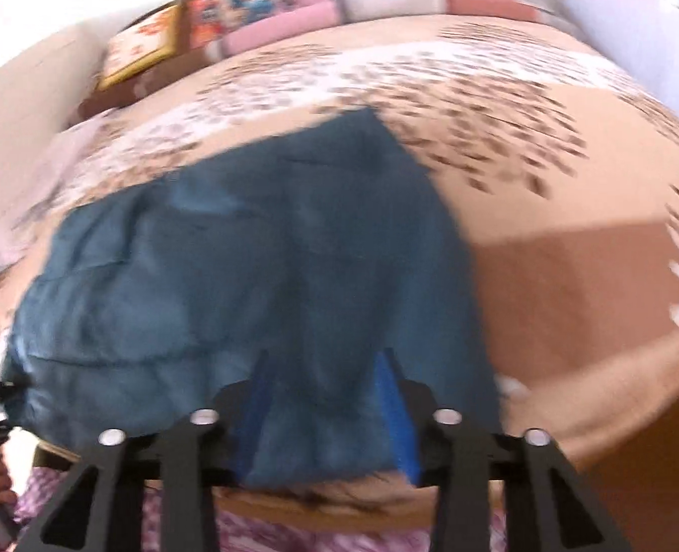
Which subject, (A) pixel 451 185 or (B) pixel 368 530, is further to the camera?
(A) pixel 451 185

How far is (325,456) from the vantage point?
0.17 m

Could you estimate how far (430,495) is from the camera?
16.8cm

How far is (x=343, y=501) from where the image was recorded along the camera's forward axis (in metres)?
0.18

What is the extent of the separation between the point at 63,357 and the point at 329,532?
0.32 meters

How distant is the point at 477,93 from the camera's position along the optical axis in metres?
0.38

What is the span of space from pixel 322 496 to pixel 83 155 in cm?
113.5

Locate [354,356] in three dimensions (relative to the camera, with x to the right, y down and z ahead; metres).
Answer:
(0.010, 0.052, 0.195)

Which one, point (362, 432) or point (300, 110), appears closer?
point (362, 432)

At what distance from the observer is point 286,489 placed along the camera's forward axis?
189 millimetres

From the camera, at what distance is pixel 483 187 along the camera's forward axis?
282 mm

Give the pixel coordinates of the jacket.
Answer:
[224,280]

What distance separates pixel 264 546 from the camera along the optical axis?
6.45 inches

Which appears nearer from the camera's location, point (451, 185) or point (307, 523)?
point (307, 523)

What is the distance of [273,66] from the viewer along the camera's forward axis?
0.61 metres

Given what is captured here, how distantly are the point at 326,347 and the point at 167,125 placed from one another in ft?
2.19

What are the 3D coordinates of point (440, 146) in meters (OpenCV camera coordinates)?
(0.119, -0.152, 0.328)

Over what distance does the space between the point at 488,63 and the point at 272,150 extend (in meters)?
0.48
